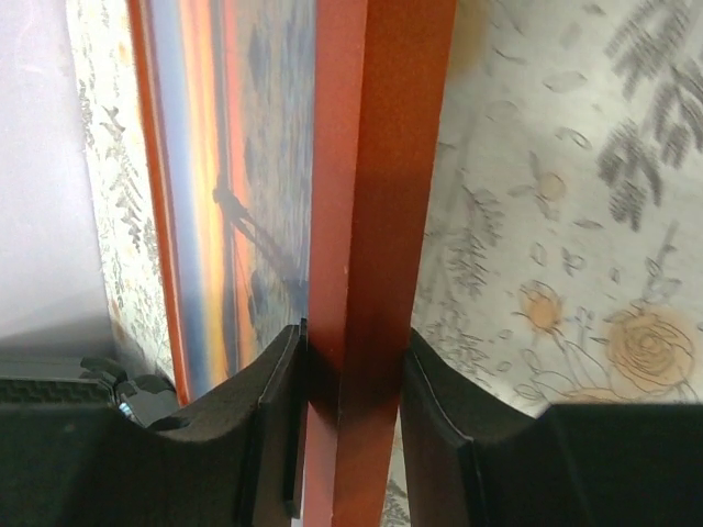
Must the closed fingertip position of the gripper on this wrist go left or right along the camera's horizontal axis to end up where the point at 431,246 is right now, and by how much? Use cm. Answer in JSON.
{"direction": "right", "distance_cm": 3.5}

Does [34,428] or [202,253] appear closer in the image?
[34,428]

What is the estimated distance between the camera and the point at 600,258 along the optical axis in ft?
0.521

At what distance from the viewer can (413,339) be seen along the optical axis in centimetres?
12.0

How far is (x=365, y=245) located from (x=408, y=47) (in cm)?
3.9

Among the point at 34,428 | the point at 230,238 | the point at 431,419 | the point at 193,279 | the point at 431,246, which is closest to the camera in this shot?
the point at 34,428

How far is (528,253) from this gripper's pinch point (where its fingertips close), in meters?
0.076

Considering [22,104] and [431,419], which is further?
[22,104]

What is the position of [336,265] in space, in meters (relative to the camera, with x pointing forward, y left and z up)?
(0.104, 0.003, 0.000)

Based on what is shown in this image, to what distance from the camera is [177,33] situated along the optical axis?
31.4 cm

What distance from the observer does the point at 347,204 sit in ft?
0.316

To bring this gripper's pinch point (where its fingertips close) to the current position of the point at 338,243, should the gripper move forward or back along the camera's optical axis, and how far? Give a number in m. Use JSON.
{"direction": "back", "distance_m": 0.047}

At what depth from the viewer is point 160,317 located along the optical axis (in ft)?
1.724

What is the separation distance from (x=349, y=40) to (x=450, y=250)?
13.2cm

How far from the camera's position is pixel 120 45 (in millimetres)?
409

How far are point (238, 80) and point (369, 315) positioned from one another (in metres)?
0.213

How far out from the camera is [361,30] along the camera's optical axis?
82mm

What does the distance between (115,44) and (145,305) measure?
285 mm

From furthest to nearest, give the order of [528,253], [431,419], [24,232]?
1. [24,232]
2. [528,253]
3. [431,419]

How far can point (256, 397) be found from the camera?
85 millimetres

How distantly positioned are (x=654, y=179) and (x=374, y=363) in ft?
0.339

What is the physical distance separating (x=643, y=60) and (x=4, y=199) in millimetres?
623

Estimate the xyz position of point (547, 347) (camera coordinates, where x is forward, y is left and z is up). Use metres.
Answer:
(0.183, -0.077, -0.033)

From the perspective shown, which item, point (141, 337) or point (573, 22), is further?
point (141, 337)

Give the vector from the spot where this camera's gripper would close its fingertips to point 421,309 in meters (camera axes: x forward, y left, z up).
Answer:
(0.078, -0.032, -0.002)

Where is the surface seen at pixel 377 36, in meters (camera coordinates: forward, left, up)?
(0.082, -0.005, 0.039)

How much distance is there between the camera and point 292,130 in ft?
0.811
